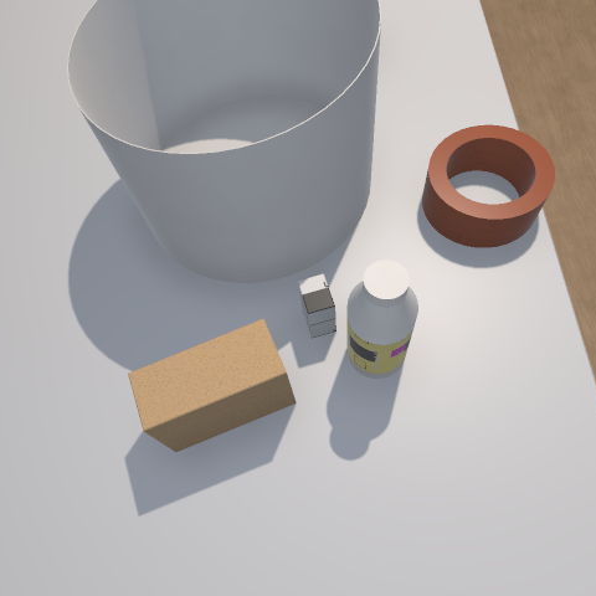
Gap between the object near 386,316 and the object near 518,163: 11.1 cm
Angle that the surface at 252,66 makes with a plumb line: 0 deg
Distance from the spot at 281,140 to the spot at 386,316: 14.1 cm
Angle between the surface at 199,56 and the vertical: 0 deg
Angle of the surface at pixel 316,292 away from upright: 90 deg
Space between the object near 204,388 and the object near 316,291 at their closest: 3.6 cm
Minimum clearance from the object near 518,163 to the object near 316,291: 13.1 cm
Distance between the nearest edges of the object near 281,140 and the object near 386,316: 8.1 cm
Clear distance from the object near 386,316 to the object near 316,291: 1.4 cm
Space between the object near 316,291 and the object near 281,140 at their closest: 3.7 cm
